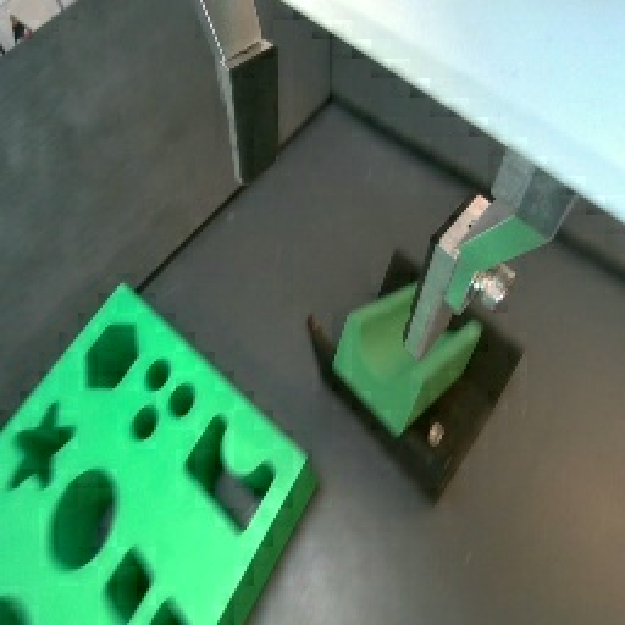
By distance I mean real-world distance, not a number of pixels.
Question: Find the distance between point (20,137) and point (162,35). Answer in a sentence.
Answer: The 3D distance between point (20,137) and point (162,35) comes to 163 mm.

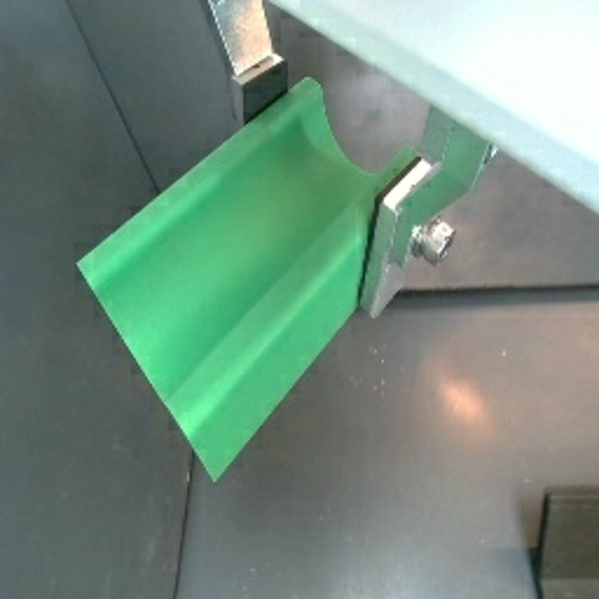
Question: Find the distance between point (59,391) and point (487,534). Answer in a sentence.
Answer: The 3D distance between point (59,391) and point (487,534) comes to 250 mm.

